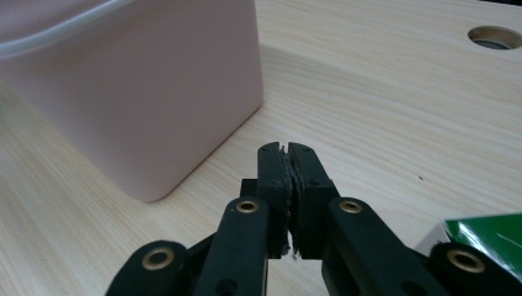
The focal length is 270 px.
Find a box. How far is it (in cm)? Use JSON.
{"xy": [137, 70], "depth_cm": 13.7}
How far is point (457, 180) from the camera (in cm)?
18.4
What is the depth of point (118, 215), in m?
0.196
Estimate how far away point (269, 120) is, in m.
0.241
